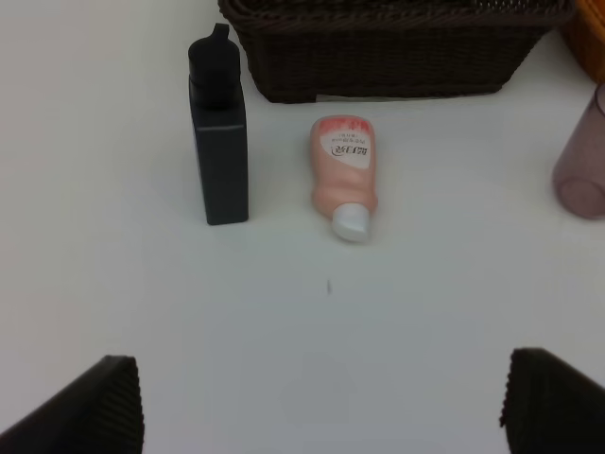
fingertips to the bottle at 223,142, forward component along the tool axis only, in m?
0.267 m

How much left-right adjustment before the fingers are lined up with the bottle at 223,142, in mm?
Left: 57 mm

